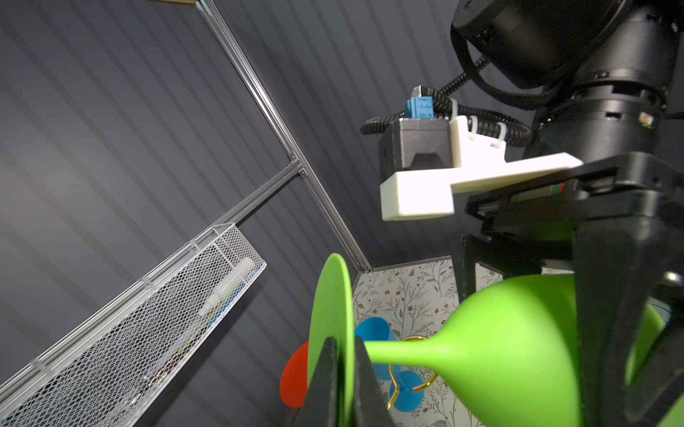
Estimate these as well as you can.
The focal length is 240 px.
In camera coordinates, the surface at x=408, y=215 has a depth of 11.0cm.
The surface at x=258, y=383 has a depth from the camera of 55.9cm.
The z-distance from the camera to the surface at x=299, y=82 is 69.6cm.
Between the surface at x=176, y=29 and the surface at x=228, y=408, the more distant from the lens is the surface at x=176, y=29.
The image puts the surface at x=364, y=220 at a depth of 87.1cm.
